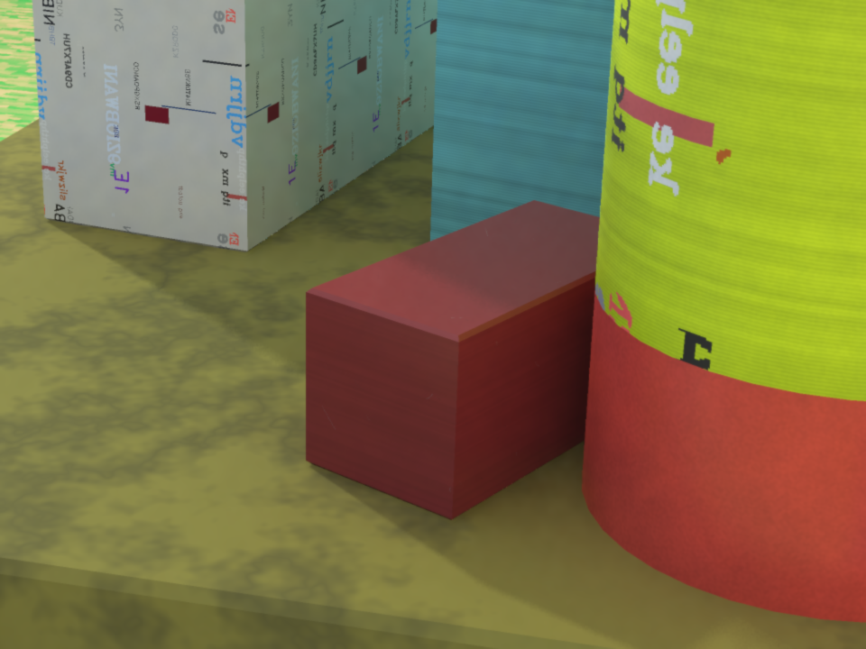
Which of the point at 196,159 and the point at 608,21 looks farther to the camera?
the point at 196,159

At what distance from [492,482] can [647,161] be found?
72 millimetres

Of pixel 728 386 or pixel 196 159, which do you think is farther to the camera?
pixel 196 159

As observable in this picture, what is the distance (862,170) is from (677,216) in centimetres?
3.2

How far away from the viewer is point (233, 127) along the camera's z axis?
16.87 inches

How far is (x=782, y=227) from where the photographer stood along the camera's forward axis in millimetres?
264

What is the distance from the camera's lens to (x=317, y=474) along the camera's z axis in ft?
1.076

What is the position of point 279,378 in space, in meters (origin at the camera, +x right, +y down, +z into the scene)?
(-0.033, 0.012, 0.369)

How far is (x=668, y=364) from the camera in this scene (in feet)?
0.934

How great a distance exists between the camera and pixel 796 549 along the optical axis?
0.282m

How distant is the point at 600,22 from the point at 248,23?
87 mm

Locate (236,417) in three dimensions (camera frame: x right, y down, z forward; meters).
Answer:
(-0.040, 0.019, 0.350)

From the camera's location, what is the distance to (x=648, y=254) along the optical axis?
0.930 feet

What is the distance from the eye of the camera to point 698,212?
0.272 metres

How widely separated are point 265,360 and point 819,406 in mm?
144

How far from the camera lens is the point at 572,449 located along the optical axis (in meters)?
0.341

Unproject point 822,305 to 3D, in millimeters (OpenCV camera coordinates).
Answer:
(60, -3, 265)

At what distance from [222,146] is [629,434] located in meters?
0.172

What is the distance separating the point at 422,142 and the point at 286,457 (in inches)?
8.74

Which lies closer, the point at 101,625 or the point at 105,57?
the point at 101,625

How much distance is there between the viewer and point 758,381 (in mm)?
274

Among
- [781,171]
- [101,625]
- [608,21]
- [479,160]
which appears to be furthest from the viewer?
[479,160]

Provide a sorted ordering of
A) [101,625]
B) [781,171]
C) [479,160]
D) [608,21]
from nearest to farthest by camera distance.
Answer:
[781,171] → [101,625] → [608,21] → [479,160]
